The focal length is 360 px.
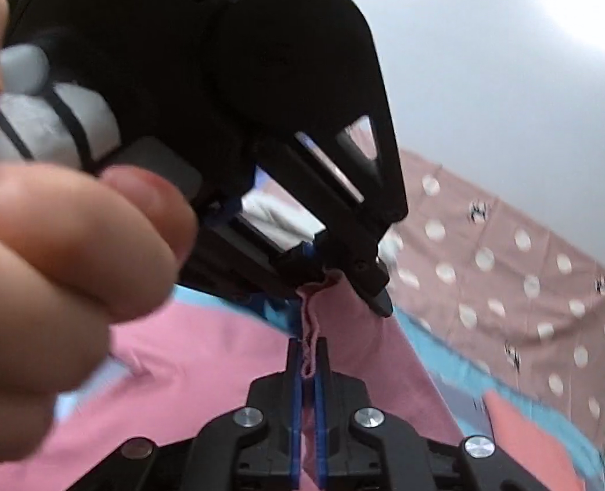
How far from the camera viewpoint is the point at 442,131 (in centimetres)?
129.7

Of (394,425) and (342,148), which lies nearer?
(394,425)

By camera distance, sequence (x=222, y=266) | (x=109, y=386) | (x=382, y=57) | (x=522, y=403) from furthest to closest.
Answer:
1. (x=382, y=57)
2. (x=522, y=403)
3. (x=109, y=386)
4. (x=222, y=266)

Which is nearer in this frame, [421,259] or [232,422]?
[232,422]

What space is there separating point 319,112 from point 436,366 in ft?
2.404

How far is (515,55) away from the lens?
45.88 inches

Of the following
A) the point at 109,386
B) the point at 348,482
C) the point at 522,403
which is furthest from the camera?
the point at 522,403

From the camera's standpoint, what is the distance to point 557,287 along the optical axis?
0.998 m

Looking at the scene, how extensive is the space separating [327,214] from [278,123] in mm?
41

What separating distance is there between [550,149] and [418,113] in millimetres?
569

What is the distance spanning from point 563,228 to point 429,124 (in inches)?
26.75

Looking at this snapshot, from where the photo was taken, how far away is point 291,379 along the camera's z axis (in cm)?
9.9

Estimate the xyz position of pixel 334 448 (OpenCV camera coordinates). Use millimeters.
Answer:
(7, 47, 73)

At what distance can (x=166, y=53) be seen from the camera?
0.206 feet

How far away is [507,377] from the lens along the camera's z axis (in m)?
0.773

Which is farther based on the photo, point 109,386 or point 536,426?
point 536,426

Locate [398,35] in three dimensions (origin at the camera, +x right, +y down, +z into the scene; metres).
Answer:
(0.427, -0.949, 1.363)

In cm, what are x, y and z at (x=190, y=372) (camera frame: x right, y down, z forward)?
(-9.8, 11.0, 28.7)

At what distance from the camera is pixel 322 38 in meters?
0.075

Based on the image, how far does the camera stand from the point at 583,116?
3.468ft

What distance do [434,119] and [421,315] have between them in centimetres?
87.0

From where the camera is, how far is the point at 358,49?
3.11 inches

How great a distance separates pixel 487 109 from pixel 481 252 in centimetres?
60.8
